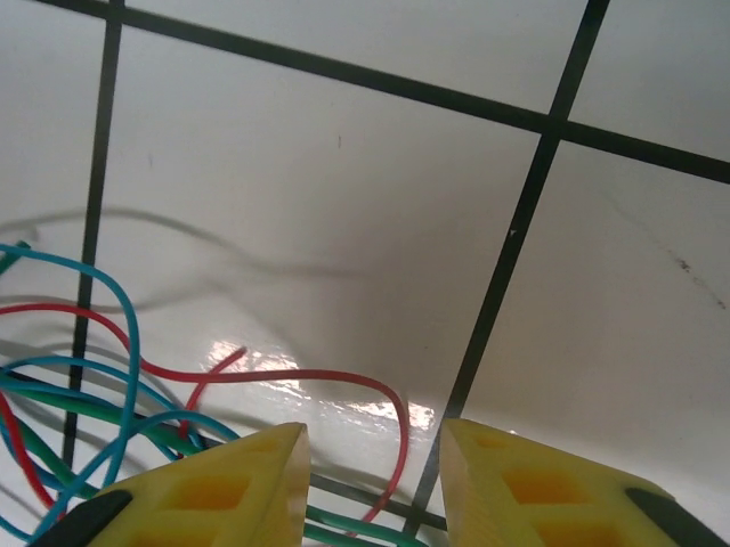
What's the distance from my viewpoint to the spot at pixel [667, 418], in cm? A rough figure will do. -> I'd say 10 cm.
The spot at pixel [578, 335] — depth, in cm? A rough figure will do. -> The camera is 10 cm from the spot at pixel [578, 335].
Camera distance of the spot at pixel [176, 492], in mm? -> Approximately 67 mm.
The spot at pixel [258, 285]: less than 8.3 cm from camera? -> no
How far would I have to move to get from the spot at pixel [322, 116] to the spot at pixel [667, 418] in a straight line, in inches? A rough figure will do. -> Straight line: 4 in.
